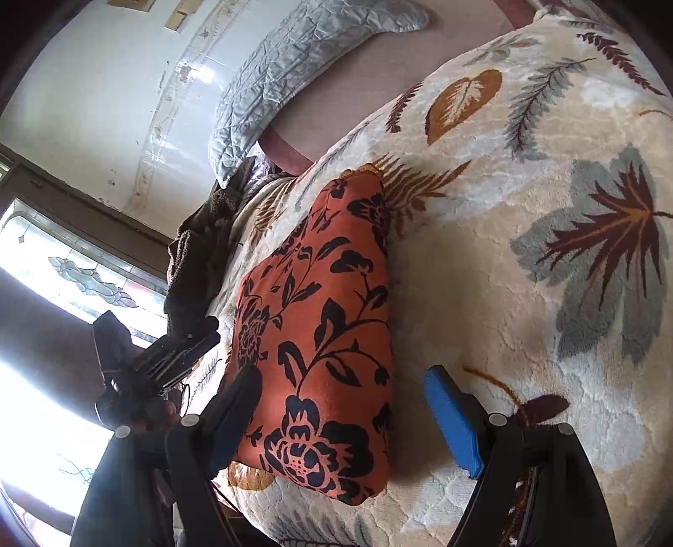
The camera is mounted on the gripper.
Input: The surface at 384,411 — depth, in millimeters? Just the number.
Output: 135
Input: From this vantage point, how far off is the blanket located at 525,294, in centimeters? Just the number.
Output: 12.7
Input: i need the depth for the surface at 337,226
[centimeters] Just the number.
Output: 20.4
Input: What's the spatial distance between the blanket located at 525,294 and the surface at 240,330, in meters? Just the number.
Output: 0.279
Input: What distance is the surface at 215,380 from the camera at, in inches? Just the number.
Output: 16.3
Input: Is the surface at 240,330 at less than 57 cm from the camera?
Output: Yep.
